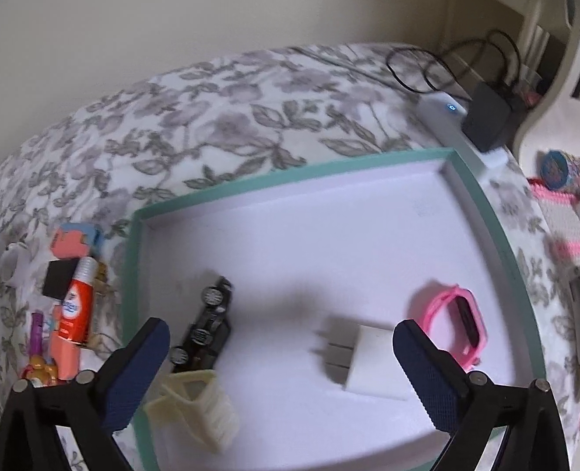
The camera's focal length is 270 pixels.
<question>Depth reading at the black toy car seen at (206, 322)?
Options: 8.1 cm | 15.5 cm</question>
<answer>15.5 cm</answer>
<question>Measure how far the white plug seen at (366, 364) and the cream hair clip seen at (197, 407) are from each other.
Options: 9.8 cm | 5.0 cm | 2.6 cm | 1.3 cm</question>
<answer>9.8 cm</answer>
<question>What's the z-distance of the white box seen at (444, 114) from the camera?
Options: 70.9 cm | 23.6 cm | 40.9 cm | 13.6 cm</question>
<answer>23.6 cm</answer>
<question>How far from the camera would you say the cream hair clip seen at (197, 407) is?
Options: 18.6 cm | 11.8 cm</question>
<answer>11.8 cm</answer>
